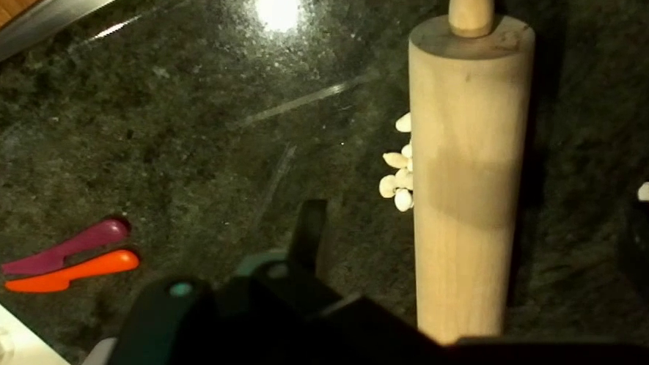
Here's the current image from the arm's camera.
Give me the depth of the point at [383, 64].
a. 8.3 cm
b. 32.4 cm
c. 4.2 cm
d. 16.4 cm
b.

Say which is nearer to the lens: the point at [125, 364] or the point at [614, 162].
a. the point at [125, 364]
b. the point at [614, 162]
a.

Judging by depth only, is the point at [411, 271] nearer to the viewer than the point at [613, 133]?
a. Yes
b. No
b.

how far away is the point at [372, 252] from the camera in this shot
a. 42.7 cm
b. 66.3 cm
a.

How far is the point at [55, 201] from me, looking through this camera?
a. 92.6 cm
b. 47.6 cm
b.

